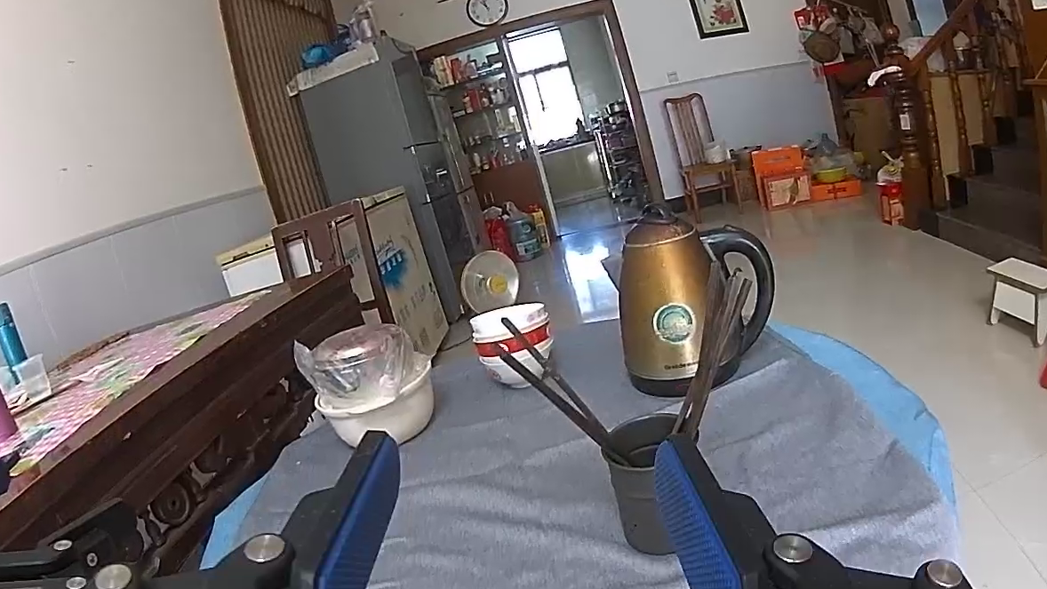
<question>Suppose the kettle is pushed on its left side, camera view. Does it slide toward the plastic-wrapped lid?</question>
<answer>No</answer>
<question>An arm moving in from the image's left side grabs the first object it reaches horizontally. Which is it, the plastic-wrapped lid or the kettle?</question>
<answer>The plastic-wrapped lid</answer>
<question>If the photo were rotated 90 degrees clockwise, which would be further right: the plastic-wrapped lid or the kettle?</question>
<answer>The kettle</answer>
